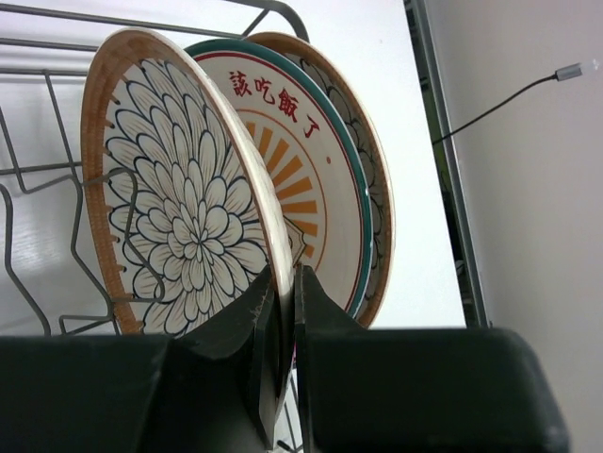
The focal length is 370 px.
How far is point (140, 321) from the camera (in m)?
0.22
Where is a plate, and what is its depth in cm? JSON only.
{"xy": [302, 139], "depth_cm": 19.6}
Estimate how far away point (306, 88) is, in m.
0.18
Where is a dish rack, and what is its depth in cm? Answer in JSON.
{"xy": [51, 75], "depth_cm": 26.0}
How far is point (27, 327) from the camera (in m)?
0.24
